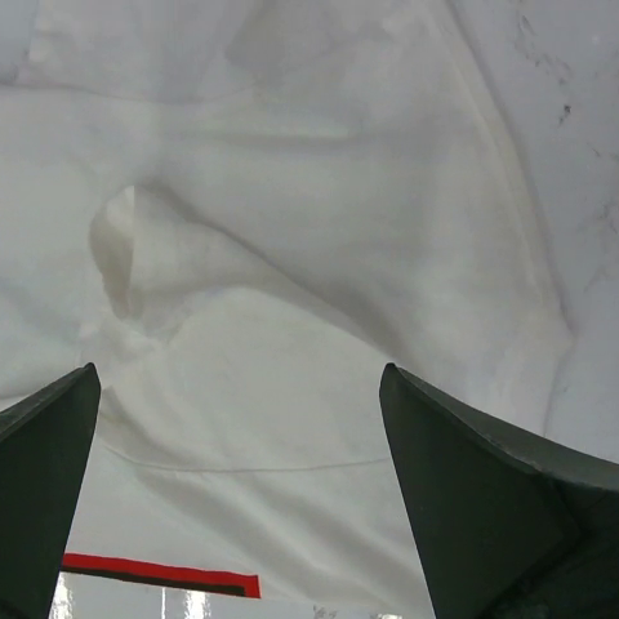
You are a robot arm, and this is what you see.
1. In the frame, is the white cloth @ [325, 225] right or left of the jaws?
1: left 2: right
2
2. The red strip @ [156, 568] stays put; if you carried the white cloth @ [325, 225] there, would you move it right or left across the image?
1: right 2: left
2
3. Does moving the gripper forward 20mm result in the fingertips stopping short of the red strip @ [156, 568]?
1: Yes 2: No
2
